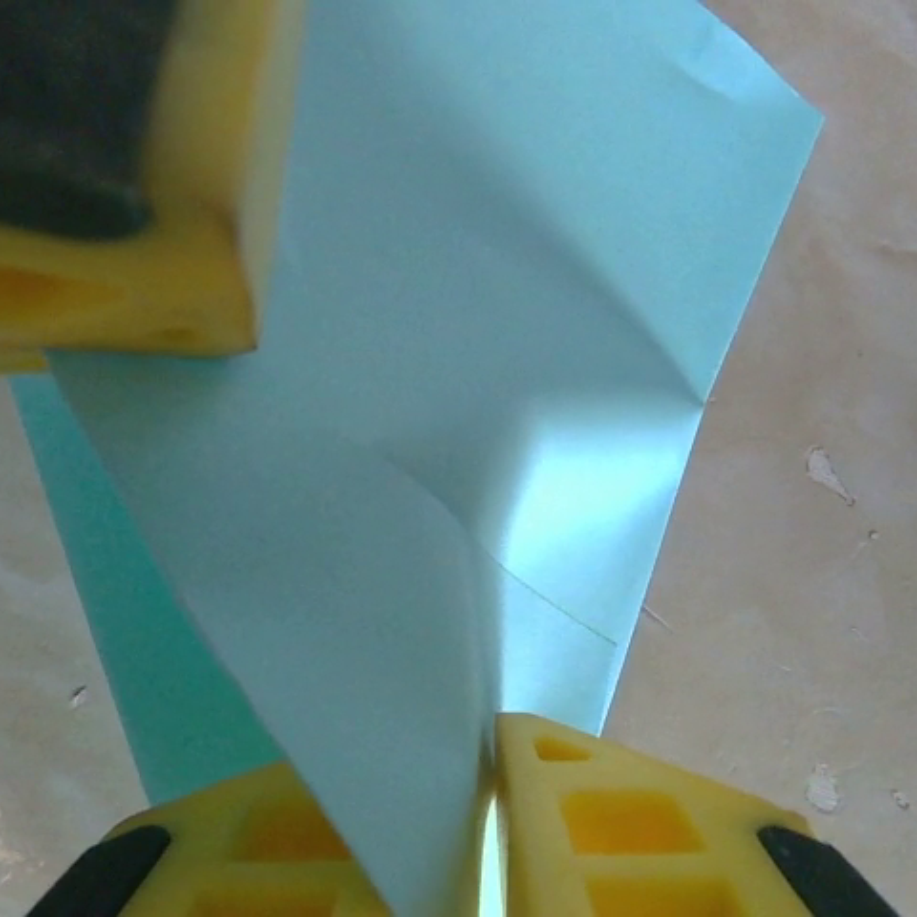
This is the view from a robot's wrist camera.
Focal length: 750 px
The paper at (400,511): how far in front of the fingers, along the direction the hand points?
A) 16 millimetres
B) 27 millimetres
B) 27 millimetres
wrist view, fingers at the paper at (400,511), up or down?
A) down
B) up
B) up
